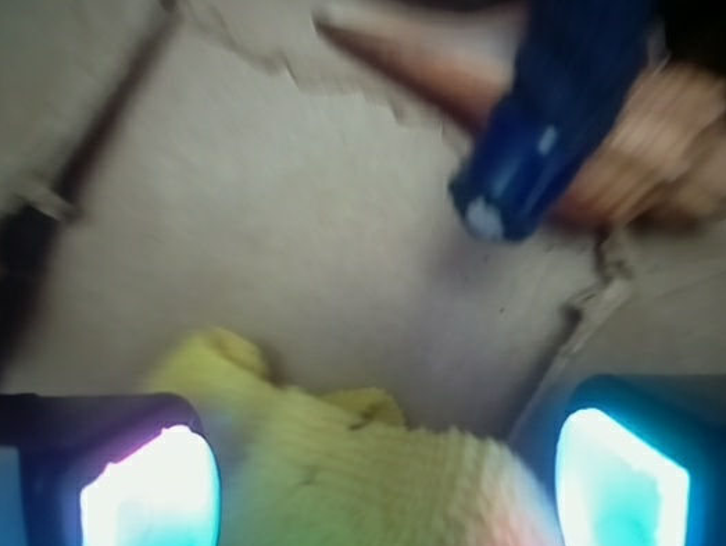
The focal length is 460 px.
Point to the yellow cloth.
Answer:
[358,496]

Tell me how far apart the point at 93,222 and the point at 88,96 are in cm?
2.8

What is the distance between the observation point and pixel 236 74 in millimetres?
94

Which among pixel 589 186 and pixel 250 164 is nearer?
pixel 589 186

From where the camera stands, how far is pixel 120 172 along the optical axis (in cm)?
9.6

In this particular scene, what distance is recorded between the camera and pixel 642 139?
0.208 feet

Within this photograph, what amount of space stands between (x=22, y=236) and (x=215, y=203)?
4.3 centimetres

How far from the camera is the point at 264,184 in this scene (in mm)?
94

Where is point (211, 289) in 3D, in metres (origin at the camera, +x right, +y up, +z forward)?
(-0.031, -0.003, 0.094)

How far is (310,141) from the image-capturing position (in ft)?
0.304

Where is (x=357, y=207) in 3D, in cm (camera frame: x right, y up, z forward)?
(-0.1, 1.3, 9.1)

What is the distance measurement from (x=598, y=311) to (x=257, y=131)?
76 mm

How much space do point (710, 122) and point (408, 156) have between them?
0.164 feet

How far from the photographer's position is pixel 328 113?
0.092 meters

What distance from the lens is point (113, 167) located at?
0.316 ft

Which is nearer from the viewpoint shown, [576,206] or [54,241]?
[576,206]

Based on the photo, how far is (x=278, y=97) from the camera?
0.093m

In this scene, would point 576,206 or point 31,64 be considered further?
point 31,64
